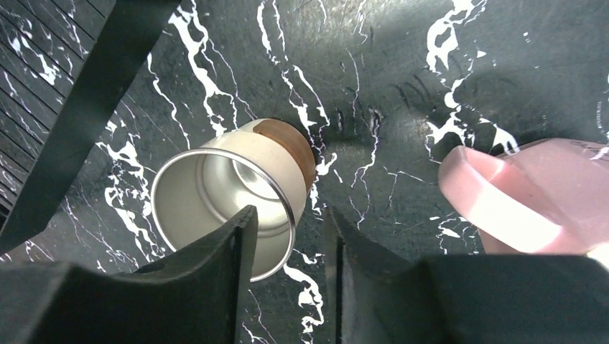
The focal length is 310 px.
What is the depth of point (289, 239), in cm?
15.5
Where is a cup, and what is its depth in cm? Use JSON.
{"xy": [204, 184], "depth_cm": 19.6}
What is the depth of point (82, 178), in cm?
27.9
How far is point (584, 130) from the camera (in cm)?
17.7
